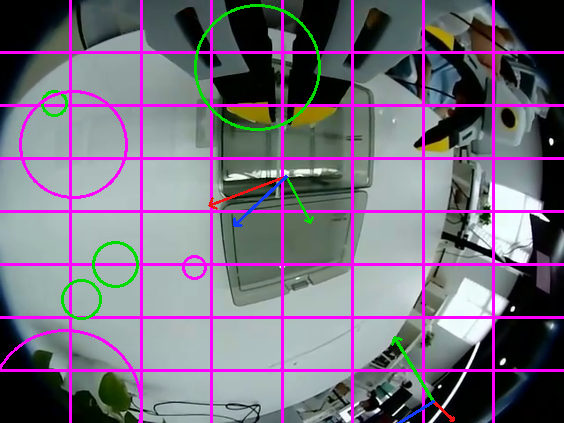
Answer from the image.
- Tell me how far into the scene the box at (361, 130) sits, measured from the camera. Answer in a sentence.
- The image puts the box at (361, 130) at a depth of 7.4 inches.
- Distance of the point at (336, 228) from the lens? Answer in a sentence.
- From the viewpoint of this photo, the point at (336, 228) is 8.4 inches away.
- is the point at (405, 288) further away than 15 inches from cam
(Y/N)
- Y
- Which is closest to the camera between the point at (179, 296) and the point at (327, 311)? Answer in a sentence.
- Of the point at (327, 311) and the point at (179, 296), the one nearer the lens is the point at (179, 296).
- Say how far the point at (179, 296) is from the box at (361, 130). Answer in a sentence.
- Going straight from the point at (179, 296) to the box at (361, 130) covers 11.3 inches.
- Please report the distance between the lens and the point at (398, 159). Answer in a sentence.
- The estimated depth of the point at (398, 159) from the camera is 11.2 inches.
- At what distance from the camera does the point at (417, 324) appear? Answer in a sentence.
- The point at (417, 324) appears at a camera distance of 88.4 inches.
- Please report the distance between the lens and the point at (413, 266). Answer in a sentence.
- The distance from the camera to the point at (413, 266) is 18.0 inches.
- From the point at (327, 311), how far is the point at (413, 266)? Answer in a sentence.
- In the real scene, the point at (327, 311) and the point at (413, 266) are separated by 14.4 inches, point to point.
